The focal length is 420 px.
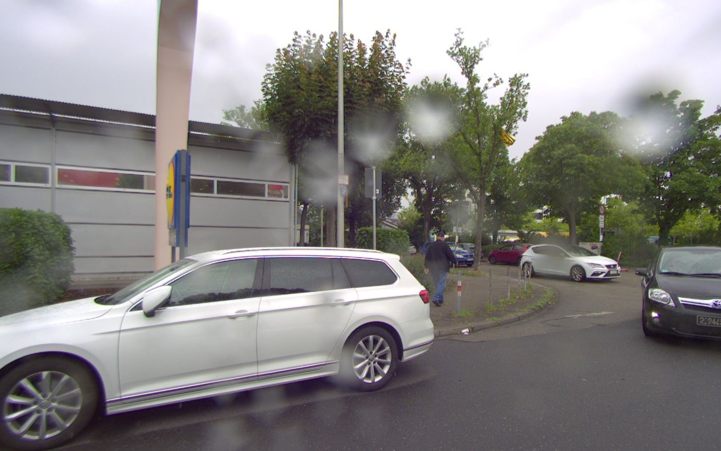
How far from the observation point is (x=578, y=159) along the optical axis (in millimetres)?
21570

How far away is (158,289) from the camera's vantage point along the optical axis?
3.47 meters

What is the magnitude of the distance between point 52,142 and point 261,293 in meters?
12.6

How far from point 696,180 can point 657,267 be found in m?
20.5

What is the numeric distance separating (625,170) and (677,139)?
665 centimetres

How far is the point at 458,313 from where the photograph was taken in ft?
27.0

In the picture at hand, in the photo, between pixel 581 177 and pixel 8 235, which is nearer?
pixel 8 235

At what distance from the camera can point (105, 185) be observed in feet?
44.6

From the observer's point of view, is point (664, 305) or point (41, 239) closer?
point (664, 305)

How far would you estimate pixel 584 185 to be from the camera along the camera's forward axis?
21.8 m

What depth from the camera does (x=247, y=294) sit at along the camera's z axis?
12.7 ft

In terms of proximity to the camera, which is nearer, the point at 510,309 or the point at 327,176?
the point at 510,309

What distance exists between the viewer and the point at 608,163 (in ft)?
69.2

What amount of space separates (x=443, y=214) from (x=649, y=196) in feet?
75.7

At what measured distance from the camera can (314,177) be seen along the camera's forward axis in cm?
1059

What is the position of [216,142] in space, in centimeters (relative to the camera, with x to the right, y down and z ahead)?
(-512, -284, 1523)

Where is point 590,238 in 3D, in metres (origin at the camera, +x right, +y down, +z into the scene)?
(15.48, 0.81, 28.27)

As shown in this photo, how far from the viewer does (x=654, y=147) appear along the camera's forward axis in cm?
2416

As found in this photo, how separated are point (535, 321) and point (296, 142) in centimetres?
649

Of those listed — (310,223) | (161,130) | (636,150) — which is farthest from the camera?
(310,223)

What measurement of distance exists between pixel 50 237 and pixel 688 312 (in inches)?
438

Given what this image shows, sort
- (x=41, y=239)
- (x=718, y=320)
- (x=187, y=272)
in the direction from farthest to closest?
(x=41, y=239)
(x=718, y=320)
(x=187, y=272)

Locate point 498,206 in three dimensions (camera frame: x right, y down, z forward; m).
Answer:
(12.02, -1.58, 36.67)
